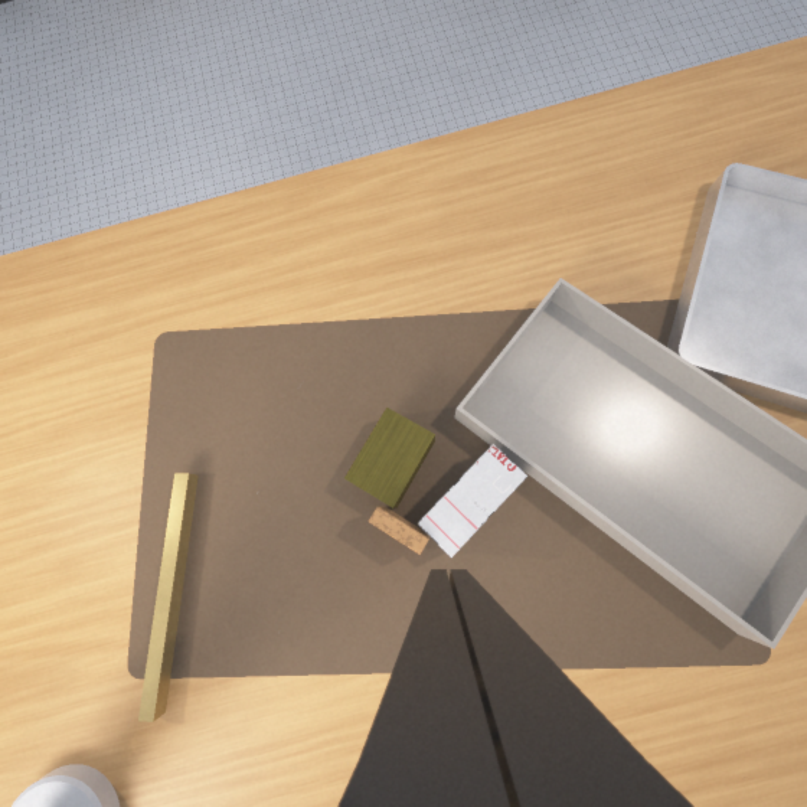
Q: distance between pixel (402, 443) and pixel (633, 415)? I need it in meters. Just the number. 0.218
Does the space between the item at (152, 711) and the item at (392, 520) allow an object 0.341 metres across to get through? Nope.
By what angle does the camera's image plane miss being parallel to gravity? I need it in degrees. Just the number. 77
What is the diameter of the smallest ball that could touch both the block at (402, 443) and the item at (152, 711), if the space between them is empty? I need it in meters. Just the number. 0.151
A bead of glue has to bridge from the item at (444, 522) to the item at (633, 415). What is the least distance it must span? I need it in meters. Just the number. 0.008
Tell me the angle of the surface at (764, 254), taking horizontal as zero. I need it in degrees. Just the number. 0
